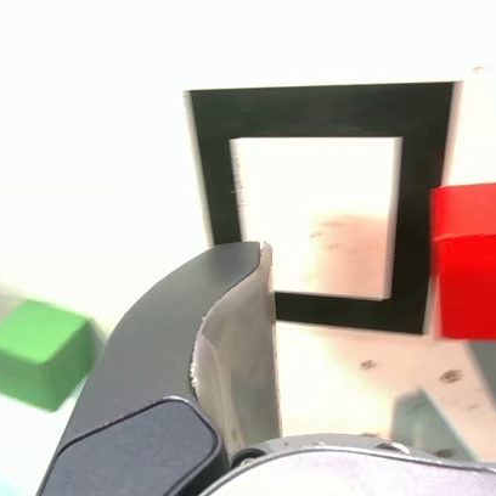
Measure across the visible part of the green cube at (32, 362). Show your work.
Physical size ≈ 5.3 cm
Opposite edges: (19, 398), (54, 306)
Apparent size = √((54 - 19)² + (398 - 306)²) = 98 px
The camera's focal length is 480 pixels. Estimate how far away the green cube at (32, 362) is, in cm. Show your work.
Depth = focal length × physical size / apparent size = 480 × 5.3 / 98 = 26.0 cm
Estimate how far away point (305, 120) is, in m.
0.173
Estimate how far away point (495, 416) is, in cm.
22.6
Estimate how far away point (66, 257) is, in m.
0.244
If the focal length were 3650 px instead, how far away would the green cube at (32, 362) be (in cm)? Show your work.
Depth = focal length × physical size / apparent size = 3650 × 5.3 / 98 = 197.4 cm
